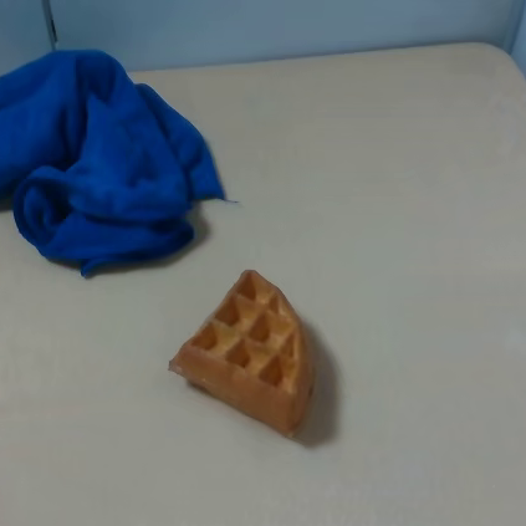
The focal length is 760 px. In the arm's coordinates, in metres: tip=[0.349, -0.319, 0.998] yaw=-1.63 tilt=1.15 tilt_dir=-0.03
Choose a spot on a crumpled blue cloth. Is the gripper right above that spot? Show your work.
Crumpled blue cloth: at (70, 156)
Spot straight below the gripper: below the image
Gap right in the image: about -0.127 m
Gap up in the image: about 0.376 m
Image right, in the arm's axes = (cos(yaw), sin(yaw)) = (cos(-1.63), sin(-1.63)) = (-0.059, -0.998)
Image up, in the arm's axes = (-sin(yaw), cos(yaw)) = (0.998, -0.059)
Move = gap right * image right + gap up * image up = -0.127 * (-0.059, -0.998) + 0.376 * (0.998, -0.059) = (0.383, 0.105) m
New position = tip + move = (0.349, -0.319) + (0.383, 0.105) = (0.732, -0.214) m
Distance to move = sqrt(0.383^2 + 0.105^2) = 0.397 m
Lined up (within 0.02 m)? 0.397 >= 0.02, so no
